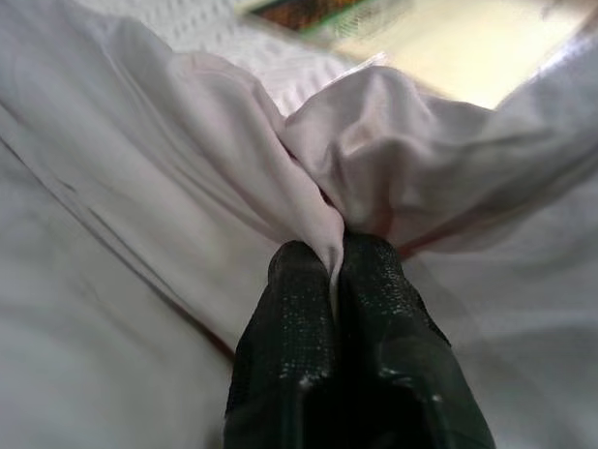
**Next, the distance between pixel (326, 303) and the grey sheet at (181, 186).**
The actual distance between pixel (326, 303) and the grey sheet at (181, 186) is close to 8.0cm.

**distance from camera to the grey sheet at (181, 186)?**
The grey sheet at (181, 186) is at a depth of 12.7cm.

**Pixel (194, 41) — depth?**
Pixel (194, 41) has a depth from the camera of 39.6cm.

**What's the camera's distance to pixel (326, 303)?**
From the viewpoint of this photo, pixel (326, 303) is 6.6cm away.

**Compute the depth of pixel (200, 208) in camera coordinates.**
The depth of pixel (200, 208) is 12.3cm.

